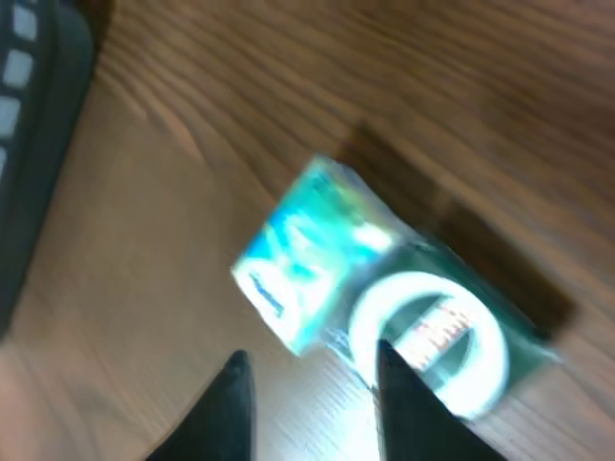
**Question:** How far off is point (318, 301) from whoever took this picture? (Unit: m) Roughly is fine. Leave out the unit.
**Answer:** 0.17

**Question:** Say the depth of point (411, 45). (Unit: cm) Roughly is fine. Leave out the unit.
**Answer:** 18

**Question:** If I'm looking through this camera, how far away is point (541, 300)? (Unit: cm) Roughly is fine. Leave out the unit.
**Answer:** 16

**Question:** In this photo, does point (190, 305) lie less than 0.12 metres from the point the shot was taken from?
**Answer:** no

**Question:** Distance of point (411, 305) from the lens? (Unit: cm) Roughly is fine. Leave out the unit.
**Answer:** 16

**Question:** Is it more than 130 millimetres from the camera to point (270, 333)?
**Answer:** yes

